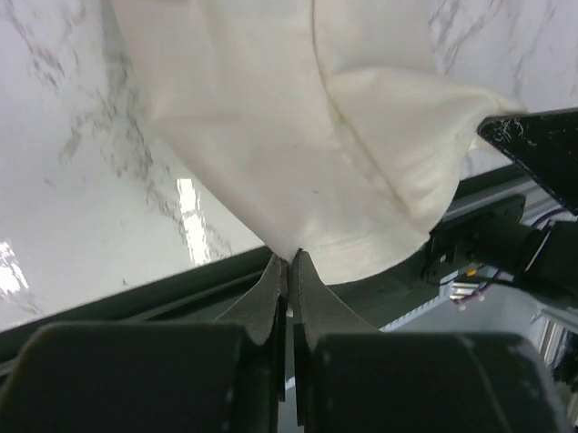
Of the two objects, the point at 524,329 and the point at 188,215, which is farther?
the point at 524,329

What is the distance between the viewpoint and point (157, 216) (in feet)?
0.763

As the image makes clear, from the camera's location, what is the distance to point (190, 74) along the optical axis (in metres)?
0.208

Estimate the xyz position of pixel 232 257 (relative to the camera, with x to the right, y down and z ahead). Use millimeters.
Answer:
(-43, 32, 274)

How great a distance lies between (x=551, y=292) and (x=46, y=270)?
0.425 m

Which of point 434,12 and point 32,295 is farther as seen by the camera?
point 434,12

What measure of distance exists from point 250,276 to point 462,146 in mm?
181

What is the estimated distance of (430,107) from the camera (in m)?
0.226

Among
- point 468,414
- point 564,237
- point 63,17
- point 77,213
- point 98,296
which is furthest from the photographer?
point 564,237

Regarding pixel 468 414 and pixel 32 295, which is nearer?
pixel 468 414

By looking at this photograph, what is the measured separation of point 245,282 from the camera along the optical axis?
287mm

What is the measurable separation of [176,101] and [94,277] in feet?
0.396

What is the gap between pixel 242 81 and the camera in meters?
0.225

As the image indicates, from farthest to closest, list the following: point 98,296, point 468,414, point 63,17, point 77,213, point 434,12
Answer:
point 434,12, point 98,296, point 77,213, point 63,17, point 468,414

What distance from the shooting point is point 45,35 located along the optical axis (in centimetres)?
17.5

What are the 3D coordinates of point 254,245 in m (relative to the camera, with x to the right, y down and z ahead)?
(-0.027, 0.022, 0.281)

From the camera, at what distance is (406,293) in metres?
0.407

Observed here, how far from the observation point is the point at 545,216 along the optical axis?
550 mm

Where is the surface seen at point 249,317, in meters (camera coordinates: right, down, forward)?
(-0.009, 0.023, 0.082)

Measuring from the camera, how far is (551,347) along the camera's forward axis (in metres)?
0.795

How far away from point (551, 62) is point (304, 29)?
0.373 metres

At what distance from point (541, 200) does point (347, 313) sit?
0.584 metres

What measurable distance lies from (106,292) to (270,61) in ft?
0.602
